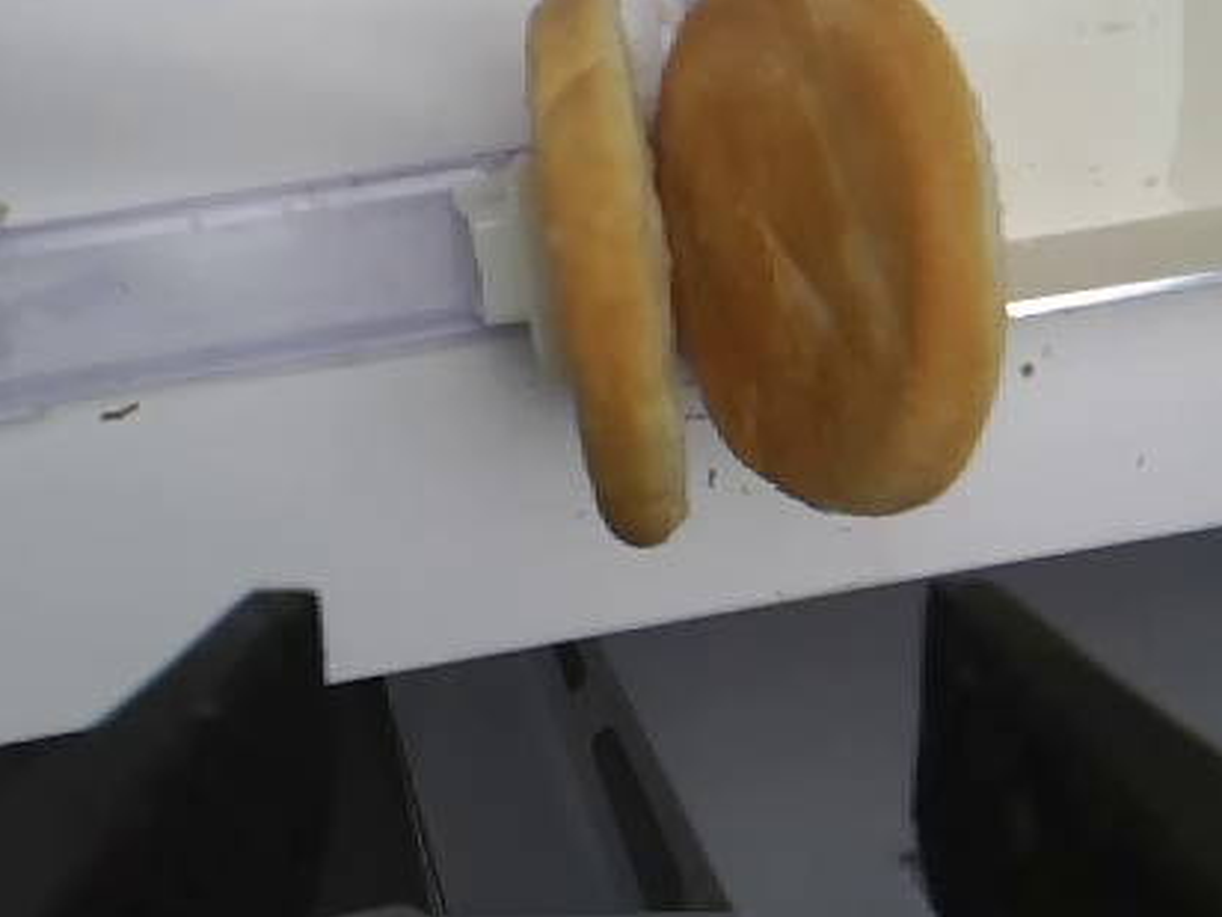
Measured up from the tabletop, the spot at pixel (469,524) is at 0 mm.
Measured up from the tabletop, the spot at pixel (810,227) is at 70 mm.
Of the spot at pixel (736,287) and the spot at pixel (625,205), the spot at pixel (736,287) is lower.
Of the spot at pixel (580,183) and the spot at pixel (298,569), the spot at pixel (580,183) is higher.
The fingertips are 176 mm off the tabletop.
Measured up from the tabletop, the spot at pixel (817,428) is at 68 mm.
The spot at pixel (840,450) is 74 mm above the tabletop.
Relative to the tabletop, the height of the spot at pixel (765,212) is 58 mm.
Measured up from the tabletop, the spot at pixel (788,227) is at 63 mm.
